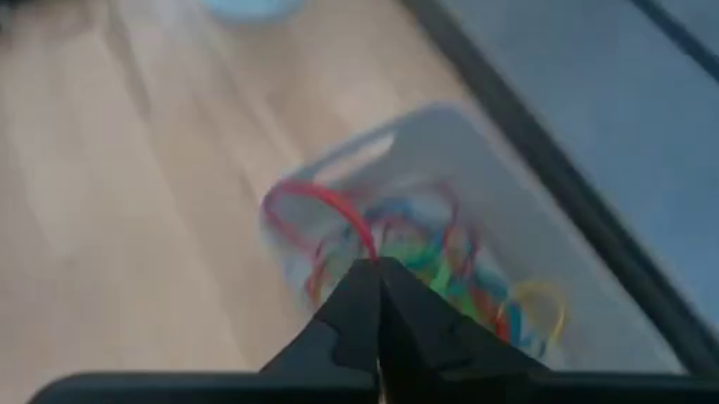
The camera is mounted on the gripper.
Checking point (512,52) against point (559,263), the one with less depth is point (559,263).
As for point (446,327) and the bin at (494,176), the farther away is the bin at (494,176).
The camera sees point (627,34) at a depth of 1351 millimeters.
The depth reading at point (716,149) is 1203 millimeters.
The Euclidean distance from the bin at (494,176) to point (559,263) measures 60 millimeters.
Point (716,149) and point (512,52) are 555 millimeters apart.
